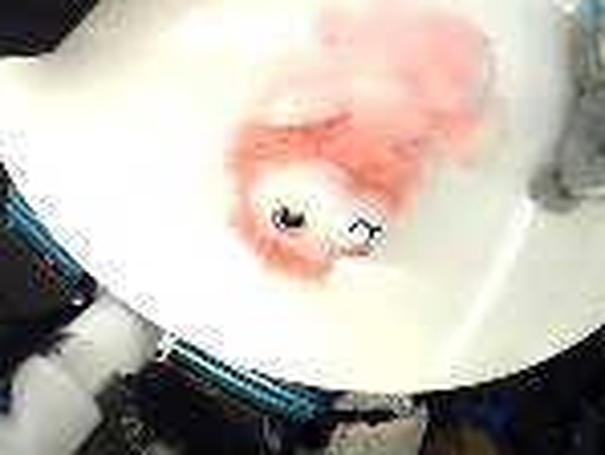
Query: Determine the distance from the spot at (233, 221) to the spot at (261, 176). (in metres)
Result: 0.037 metres or so.
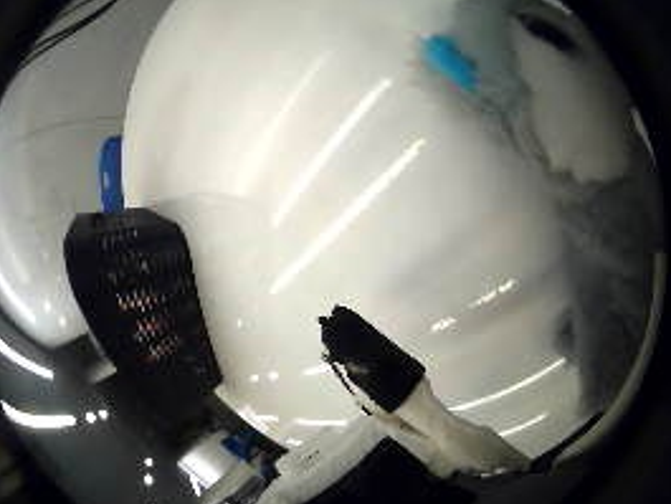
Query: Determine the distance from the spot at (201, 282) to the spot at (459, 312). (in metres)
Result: 0.249 metres or so.
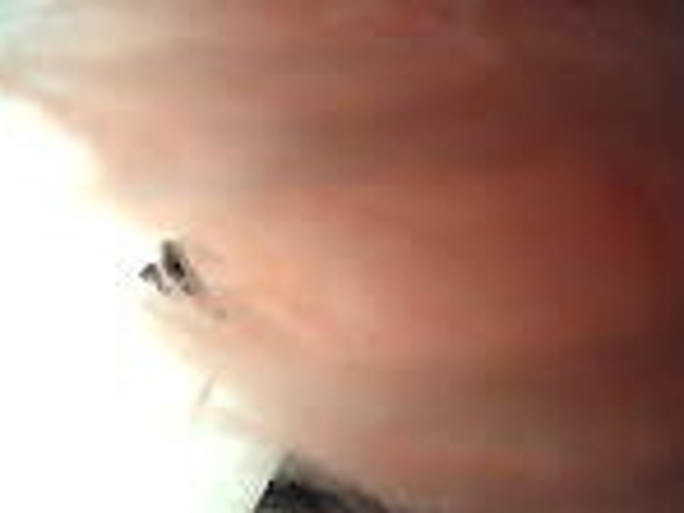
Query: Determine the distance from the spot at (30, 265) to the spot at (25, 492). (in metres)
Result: 0.096 metres or so.
